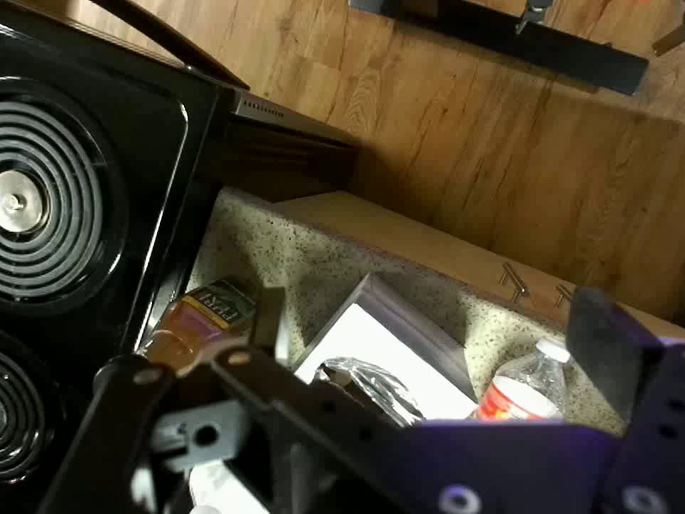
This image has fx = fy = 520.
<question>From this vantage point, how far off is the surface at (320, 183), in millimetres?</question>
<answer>1064 millimetres</answer>
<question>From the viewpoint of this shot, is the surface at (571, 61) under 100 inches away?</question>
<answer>yes</answer>
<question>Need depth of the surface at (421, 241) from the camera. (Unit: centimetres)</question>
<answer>90.4 centimetres</answer>
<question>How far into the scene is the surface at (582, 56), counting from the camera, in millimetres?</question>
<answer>1191 millimetres</answer>
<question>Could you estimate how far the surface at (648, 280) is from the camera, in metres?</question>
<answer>1.284 metres</answer>
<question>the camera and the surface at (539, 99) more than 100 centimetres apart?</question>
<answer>yes</answer>
